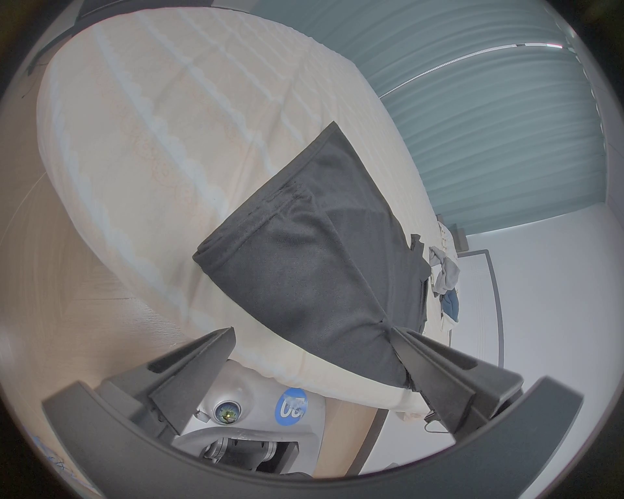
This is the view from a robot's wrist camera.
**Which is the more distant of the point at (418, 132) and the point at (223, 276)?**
The point at (418, 132).

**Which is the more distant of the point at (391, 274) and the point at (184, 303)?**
The point at (391, 274).

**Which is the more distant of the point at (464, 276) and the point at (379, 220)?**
The point at (464, 276).

